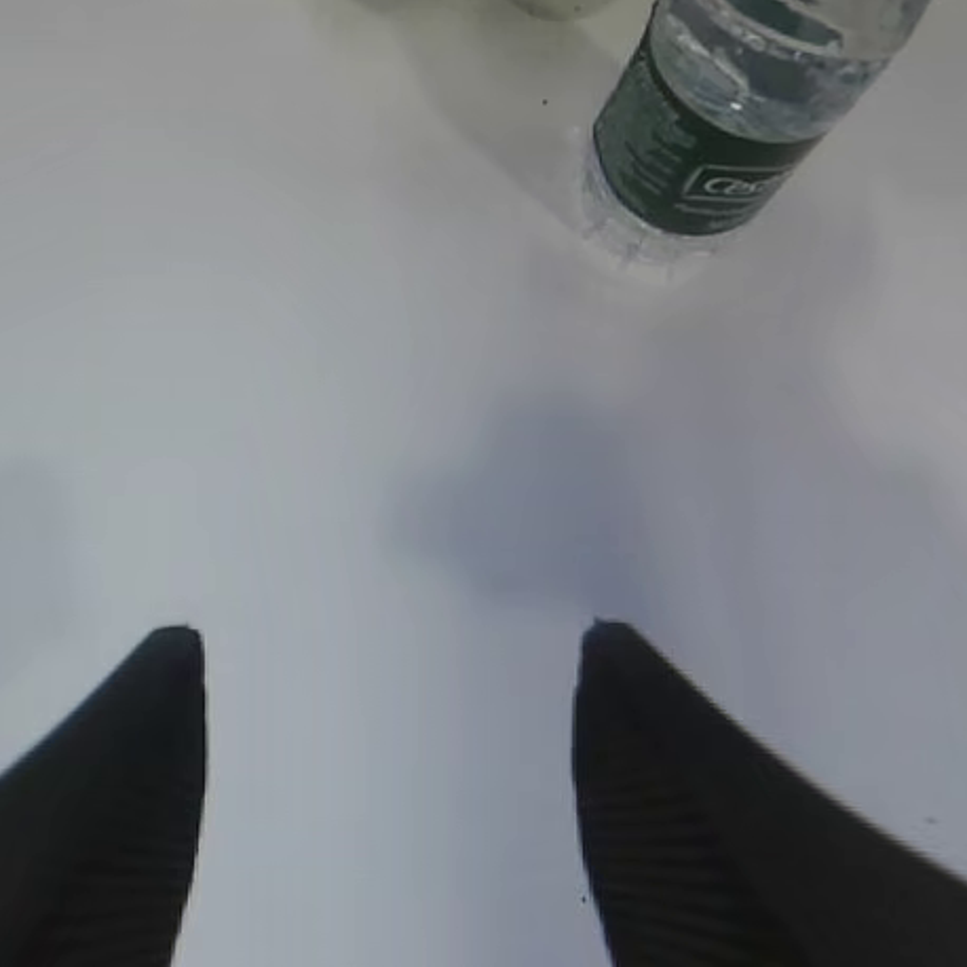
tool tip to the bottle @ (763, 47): 8.1in
